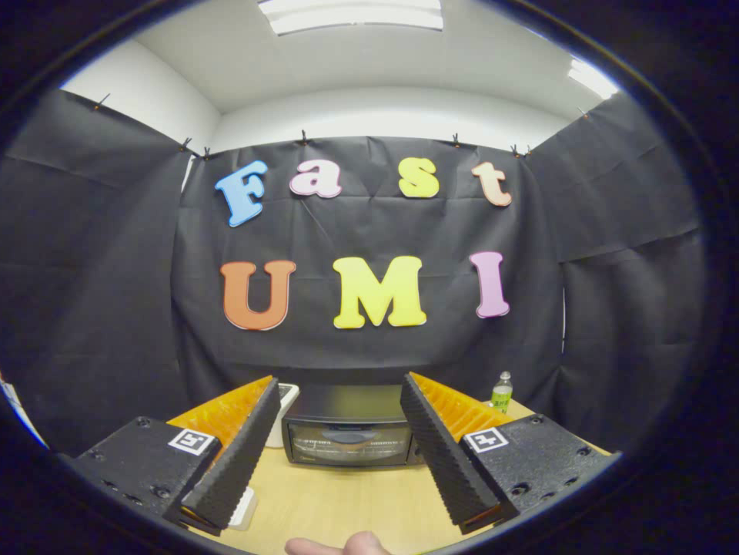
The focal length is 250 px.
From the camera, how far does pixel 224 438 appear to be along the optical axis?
0.066 m

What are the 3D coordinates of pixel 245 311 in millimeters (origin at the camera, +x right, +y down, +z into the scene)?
(-478, 151, 888)

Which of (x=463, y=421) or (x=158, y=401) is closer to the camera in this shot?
(x=463, y=421)

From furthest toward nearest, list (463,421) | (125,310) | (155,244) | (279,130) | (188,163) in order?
(279,130) → (188,163) → (155,244) → (125,310) → (463,421)

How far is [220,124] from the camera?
1499 mm

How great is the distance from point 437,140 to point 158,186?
4.704ft

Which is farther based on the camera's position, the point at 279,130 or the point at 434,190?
the point at 279,130

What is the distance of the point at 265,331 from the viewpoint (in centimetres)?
87.5

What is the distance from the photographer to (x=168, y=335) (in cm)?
78.4

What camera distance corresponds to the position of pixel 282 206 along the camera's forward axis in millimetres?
1031

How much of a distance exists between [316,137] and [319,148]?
0.103 metres

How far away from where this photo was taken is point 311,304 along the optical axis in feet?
3.010

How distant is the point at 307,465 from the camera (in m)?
0.428

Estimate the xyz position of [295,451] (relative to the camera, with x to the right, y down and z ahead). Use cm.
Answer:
(-14.5, 42.9, 40.0)

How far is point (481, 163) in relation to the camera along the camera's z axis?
3.702ft

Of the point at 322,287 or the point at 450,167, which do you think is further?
the point at 450,167

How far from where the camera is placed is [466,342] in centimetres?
89.3

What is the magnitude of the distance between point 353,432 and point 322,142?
137.1cm

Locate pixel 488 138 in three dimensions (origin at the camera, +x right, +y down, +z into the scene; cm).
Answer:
(75.4, -96.9, 118.3)

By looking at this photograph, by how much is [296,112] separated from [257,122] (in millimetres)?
321

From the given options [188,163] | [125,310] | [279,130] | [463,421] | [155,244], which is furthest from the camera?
[279,130]

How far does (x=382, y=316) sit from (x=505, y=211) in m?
0.816

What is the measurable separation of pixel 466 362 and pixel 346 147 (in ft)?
4.095
